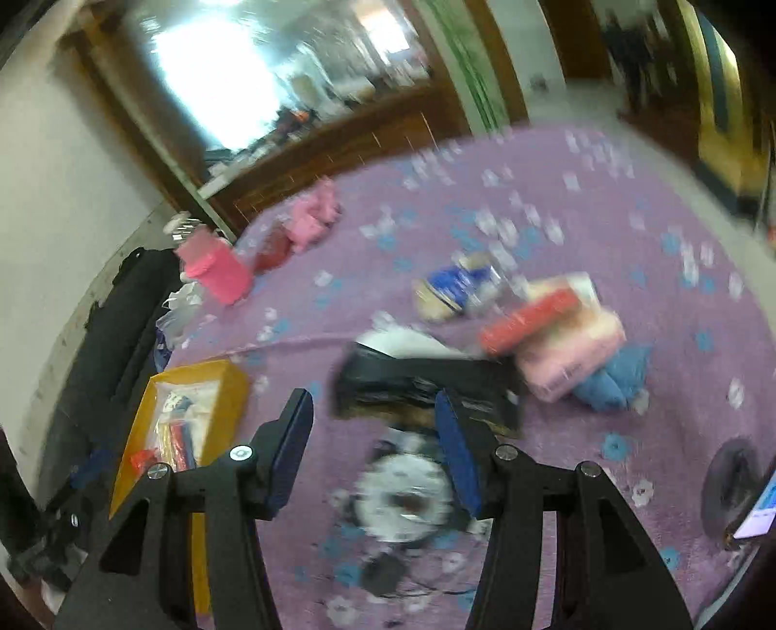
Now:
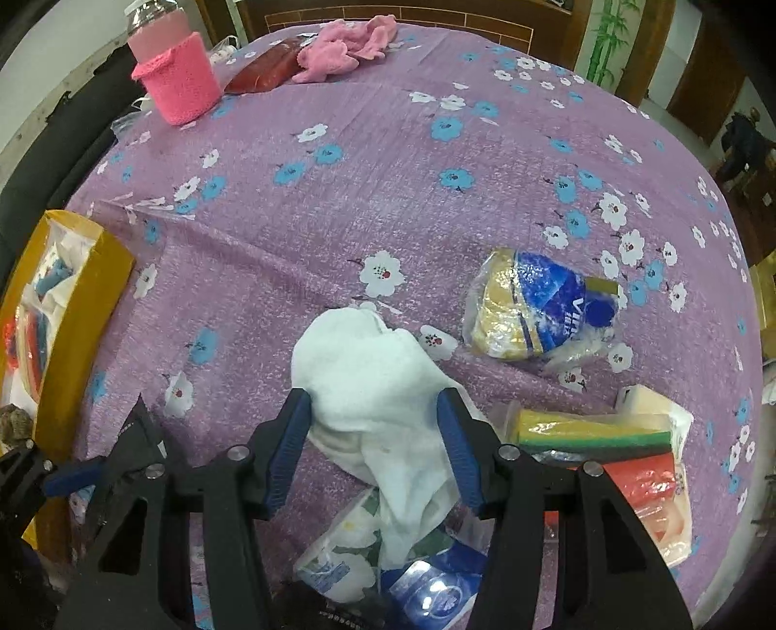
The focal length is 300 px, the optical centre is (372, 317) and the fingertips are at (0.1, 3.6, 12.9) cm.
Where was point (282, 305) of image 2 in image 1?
[346, 351]
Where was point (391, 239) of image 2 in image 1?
[381, 304]
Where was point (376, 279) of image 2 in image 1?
[381, 321]
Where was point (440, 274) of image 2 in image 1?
[407, 306]
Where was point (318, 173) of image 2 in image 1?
[337, 295]
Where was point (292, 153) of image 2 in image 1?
[317, 292]
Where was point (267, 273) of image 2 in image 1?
[334, 343]
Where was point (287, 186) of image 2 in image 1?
[325, 307]
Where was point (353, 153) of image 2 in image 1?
[350, 278]
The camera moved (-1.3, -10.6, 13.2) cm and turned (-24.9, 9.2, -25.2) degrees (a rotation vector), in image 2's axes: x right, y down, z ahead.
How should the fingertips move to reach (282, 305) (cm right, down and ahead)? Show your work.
Match in image 1: (346, 351)
Lens distortion: small
Corrected for the turn = (346, 351) rotated by (24.9, -9.2, 25.2) degrees = (311, 193)
Parallax in y = 193 - 305 = -112 px
Pixels from centre = 193 - 317 = -124 px
Depth = (focal length * move down - pixels from centre * move ahead) / parallax = (300 * (-10.6) - (-124) * 13.2) / (-112) = (-3180 - (-1636.8)) / (-112) = -1543.2 / (-112) = 13.8 cm
Right of the camera: about -4.3 cm
Down from the camera: about -0.6 cm
From the fingertips = (right, down, depth) - fingertips = (-4.3, -0.6, 13.8) - (0.1, 3.6, 12.9) = (-4.4, -4.2, 0.9) cm
Between the fingers? no
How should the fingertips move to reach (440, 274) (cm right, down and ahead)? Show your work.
Match in image 1: (407, 306)
Lens distortion: small
Corrected for the turn = (407, 306) rotated by (24.9, -9.2, 25.2) degrees = (393, 177)
Parallax in y = 177 - 274 = -97 px
Pixels from centre = 177 - 317 = -140 px
Depth = (focal length * move down - pixels from centre * move ahead) / parallax = (300 * (-10.6) - (-140) * 13.2) / (-97) = (-3180 - (-1848)) / (-97) = -1332 / (-97) = 13.7 cm
Right of the camera = (x - centre x) * depth / focal length = (440 - 372) * 13.7 / 300 = 3.1 cm
Down from the camera = (y - centre y) * depth / focal length = (274 - 317) * 13.7 / 300 = -2.0 cm
From the fingertips = (right, down, depth) - fingertips = (3.1, -2.0, 13.7) - (0.1, 3.6, 12.9) = (3.0, -5.6, 0.8) cm
Between the fingers? no
